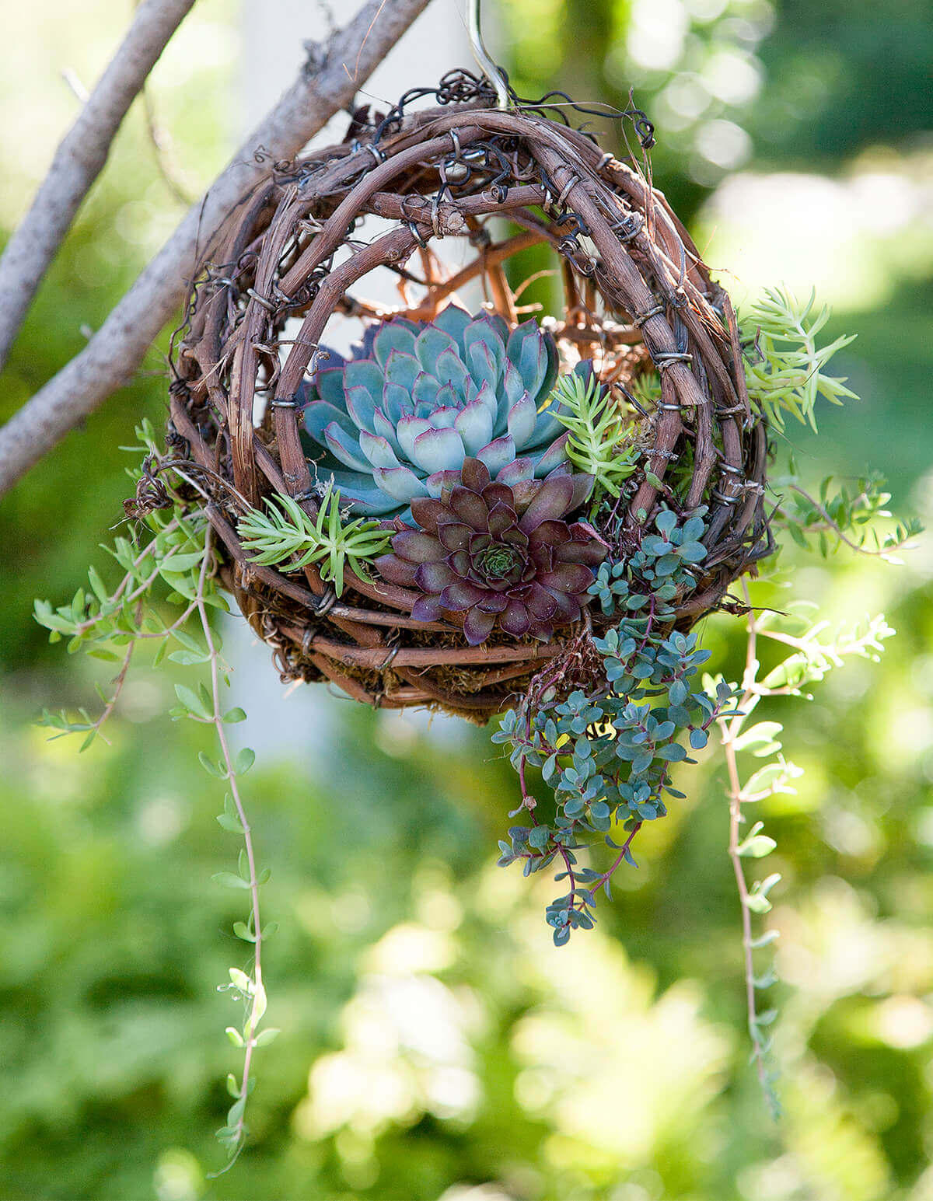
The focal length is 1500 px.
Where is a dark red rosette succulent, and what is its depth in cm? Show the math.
Pixel: (498, 553)
Endpoints: (374, 564), (606, 546)
Span in the image = √((606 - 374)² + (564 - 546)²) = 233 px
Actual span ≈ 9.2 cm
Distance from the camera = focal length × actual span / span in the image = 1500 × 9.2 / 233 = 59.2 cm
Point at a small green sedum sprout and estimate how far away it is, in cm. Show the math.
Pixel: (312, 538)
Endpoints: (238, 524), (387, 549)
Span in the image = √((387 - 238)² + (549 - 524)²) = 151 px
Actual span ≈ 6.0 cm
Distance from the camera = focal length × actual span / span in the image = 1500 × 6.0 / 151 = 59.6 cm
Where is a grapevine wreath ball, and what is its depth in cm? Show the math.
Pixel: (460, 409)
Endpoints: (421, 92), (503, 706)
Span in the image = √((503 - 421)² + (706 - 92)²) = 619 px
Actual span ≈ 25.4 cm
Distance from the camera = focal length × actual span / span in the image = 1500 × 25.4 / 619 = 61.6 cm
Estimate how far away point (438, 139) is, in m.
0.601
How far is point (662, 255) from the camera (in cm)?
59.6
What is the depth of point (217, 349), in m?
0.639
